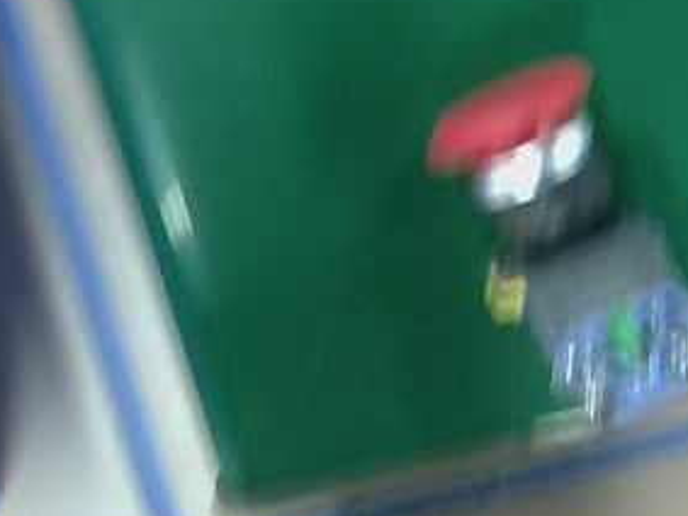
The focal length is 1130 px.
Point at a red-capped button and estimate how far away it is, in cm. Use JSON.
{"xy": [528, 103], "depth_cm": 28.8}
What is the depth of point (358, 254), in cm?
29.9
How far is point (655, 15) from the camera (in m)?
0.291
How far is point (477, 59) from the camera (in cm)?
29.2
